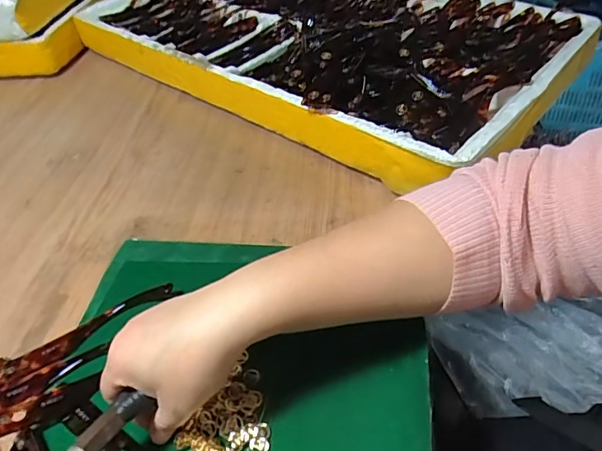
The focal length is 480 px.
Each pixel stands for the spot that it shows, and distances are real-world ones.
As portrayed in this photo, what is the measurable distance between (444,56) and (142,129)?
391 mm

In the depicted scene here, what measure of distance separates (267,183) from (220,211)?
2.37 inches

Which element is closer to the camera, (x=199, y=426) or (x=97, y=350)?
(x=199, y=426)

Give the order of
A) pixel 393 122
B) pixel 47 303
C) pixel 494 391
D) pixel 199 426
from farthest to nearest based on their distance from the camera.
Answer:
1. pixel 494 391
2. pixel 393 122
3. pixel 47 303
4. pixel 199 426

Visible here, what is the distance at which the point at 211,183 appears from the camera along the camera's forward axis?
20.78 inches

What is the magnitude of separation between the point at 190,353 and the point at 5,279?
0.29 m

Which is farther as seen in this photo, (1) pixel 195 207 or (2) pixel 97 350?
(1) pixel 195 207

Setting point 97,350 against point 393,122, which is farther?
point 393,122

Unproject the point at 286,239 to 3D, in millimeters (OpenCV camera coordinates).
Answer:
(-14, 13, 464)

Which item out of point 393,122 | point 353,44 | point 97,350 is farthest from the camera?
point 353,44

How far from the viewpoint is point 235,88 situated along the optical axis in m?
0.57

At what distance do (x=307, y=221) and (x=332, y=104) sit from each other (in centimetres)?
12.7

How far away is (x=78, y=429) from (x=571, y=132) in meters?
1.24

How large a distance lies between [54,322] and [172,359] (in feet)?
0.65

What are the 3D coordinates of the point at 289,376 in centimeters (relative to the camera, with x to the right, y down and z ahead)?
(-0.8, 11.1, 35.9)

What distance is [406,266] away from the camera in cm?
29.0

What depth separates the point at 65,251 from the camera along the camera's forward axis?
0.49m

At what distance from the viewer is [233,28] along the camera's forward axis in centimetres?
73.8

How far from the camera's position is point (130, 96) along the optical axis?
2.332ft

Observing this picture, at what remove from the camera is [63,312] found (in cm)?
43.2

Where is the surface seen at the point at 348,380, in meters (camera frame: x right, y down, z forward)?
(0.035, 0.112, 0.351)

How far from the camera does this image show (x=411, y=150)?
0.44m

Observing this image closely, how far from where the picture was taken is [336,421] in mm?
331
